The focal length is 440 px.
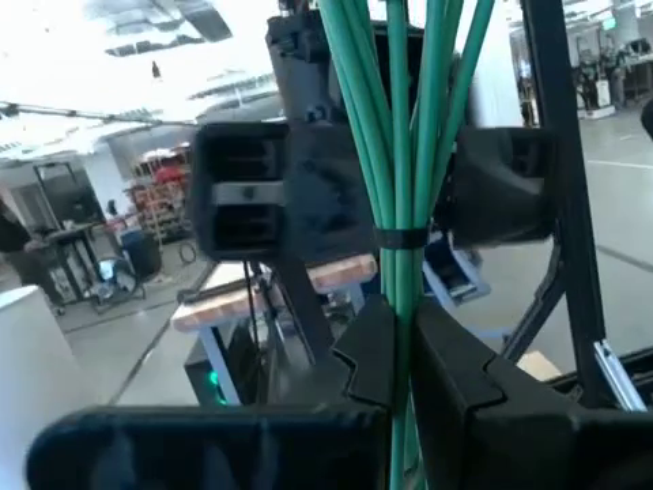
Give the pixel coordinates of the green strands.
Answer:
(400, 150)

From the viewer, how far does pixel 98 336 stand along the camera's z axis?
4.478 meters

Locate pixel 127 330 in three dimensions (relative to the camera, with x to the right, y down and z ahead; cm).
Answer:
(-191.0, 82.1, 439.4)

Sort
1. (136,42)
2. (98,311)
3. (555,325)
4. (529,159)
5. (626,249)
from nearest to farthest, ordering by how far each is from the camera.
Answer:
(529,159)
(555,325)
(626,249)
(136,42)
(98,311)

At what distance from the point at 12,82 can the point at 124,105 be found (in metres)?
1.040

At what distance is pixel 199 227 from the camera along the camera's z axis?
19.5 centimetres

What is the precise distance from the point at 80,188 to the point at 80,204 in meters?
0.188

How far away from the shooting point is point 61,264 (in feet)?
17.341

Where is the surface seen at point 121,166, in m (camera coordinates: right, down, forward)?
(-2.347, -0.902, 5.276)

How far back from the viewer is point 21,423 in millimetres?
382

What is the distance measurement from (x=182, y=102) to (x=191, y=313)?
4031mm

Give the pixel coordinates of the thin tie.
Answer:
(400, 240)

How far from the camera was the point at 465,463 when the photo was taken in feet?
0.195

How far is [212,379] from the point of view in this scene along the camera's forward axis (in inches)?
78.60

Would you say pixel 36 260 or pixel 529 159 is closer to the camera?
pixel 529 159

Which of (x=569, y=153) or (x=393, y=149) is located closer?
(x=393, y=149)

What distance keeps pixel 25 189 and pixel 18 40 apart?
153.6 cm

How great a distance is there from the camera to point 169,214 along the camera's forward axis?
5.426 metres

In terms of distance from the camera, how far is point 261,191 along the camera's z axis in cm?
19.2
